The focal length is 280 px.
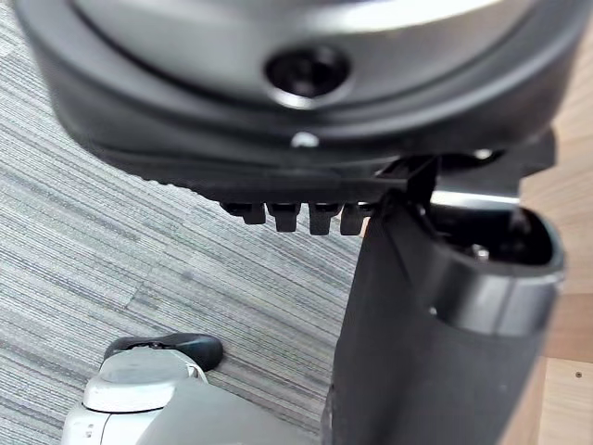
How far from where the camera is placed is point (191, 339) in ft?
1.570

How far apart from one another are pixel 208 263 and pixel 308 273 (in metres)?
0.204

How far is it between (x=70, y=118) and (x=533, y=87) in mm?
77

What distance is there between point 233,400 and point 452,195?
0.739ft

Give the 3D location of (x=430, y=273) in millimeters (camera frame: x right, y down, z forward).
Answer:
(21, 6, 47)

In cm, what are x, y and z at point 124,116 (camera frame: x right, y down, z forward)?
(-3.1, -2.1, 4.7)

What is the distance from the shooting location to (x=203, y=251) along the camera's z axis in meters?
0.534

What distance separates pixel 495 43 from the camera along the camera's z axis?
3.6cm

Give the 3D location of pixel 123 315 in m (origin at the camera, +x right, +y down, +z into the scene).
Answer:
(-0.319, 0.133, 0.480)

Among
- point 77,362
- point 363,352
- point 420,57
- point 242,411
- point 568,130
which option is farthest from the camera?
point 77,362

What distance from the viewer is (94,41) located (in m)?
0.041

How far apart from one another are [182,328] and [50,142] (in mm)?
398

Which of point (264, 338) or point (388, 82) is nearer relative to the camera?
point (388, 82)

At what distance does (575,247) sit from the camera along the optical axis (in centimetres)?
36.4

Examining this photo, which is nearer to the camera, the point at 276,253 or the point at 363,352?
the point at 363,352

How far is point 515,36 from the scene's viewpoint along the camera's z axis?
3.5 centimetres

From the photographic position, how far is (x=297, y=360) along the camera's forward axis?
568mm

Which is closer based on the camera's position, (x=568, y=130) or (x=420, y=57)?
(x=420, y=57)

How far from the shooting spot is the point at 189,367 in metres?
0.344

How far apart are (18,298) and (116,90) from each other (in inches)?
23.43

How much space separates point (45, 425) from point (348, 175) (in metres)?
0.642

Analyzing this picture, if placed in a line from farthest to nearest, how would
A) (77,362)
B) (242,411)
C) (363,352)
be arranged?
(77,362)
(242,411)
(363,352)

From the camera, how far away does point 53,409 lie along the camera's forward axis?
1.423 feet
